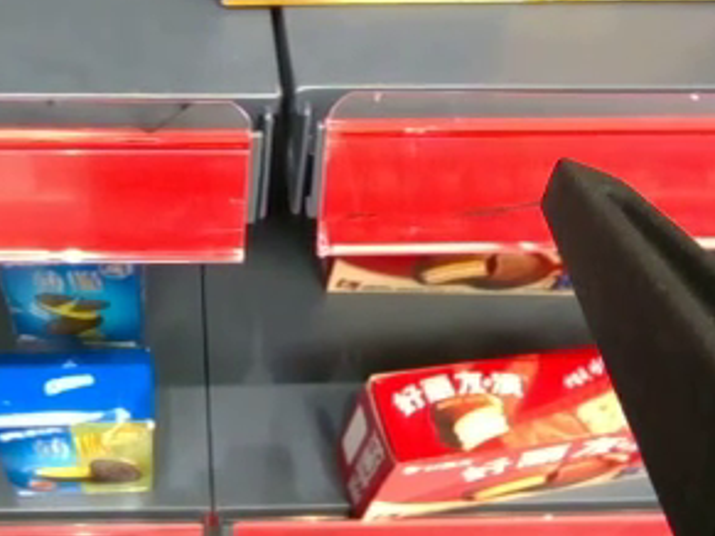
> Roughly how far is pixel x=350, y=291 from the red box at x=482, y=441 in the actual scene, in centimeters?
Roughly 18.9 centimeters.
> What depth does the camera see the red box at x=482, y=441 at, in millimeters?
Roughly 526 millimeters.
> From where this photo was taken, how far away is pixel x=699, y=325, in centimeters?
Roughly 9.9 centimeters.
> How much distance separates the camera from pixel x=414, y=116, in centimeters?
Roughly 21.7 centimeters.
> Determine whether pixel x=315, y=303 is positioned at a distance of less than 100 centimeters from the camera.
Yes.
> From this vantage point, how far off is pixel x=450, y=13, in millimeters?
Roughly 236 millimeters.
